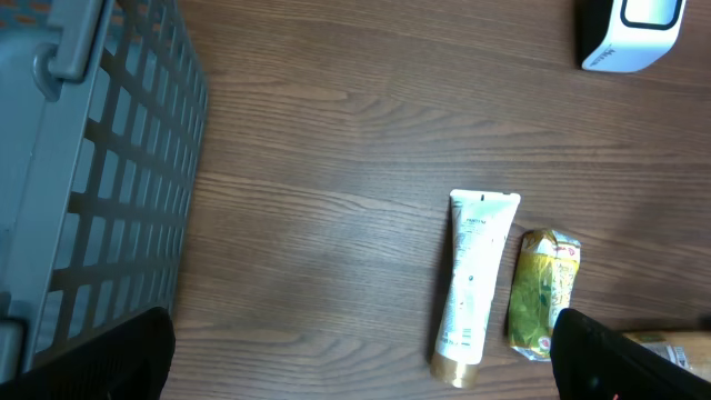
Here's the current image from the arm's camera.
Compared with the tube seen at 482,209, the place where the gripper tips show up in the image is lower.
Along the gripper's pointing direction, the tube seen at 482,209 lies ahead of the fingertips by 28.2 centimeters.
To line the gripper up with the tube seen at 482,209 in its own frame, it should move 13.7 centimeters right and 11.1 centimeters down.
